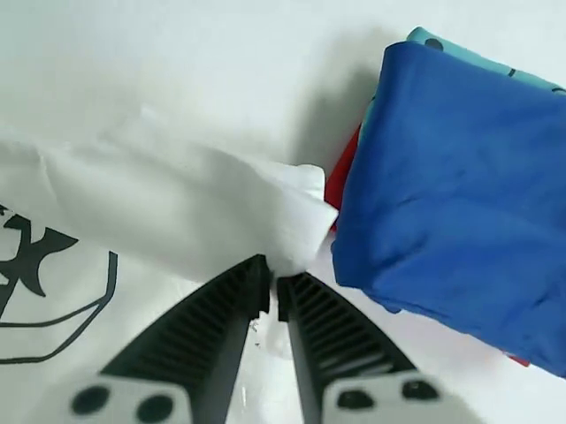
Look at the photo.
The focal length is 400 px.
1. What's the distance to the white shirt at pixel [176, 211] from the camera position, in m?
0.167
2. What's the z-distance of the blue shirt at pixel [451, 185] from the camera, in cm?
19.3
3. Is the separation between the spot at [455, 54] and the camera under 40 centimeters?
yes
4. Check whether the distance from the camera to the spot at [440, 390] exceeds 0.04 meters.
yes
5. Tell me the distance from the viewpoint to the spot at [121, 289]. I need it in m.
0.224
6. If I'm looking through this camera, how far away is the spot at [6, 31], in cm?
22.4
